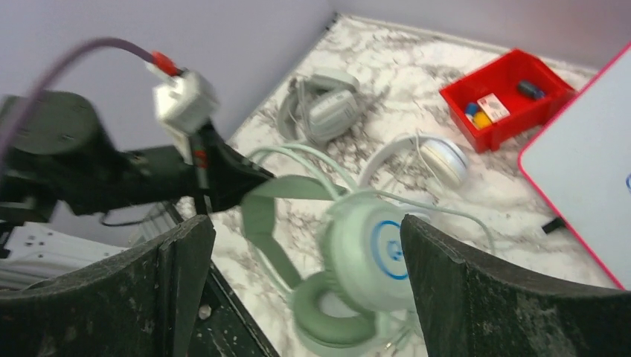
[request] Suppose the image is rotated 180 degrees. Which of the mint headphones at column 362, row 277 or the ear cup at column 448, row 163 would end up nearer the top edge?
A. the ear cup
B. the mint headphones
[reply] B
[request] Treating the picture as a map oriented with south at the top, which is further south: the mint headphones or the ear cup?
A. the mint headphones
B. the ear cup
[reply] B
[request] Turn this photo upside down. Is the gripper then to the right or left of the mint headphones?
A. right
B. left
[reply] A
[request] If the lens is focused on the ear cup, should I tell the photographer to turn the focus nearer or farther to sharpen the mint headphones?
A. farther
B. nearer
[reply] B
